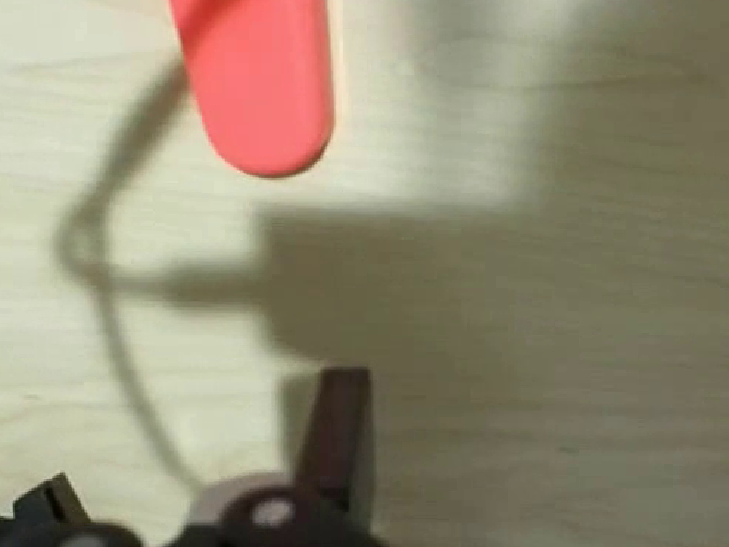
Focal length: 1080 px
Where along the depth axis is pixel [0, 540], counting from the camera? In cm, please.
~34.4 centimetres

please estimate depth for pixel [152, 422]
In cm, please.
~35.0 centimetres

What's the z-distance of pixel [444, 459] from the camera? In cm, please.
~33.4 centimetres

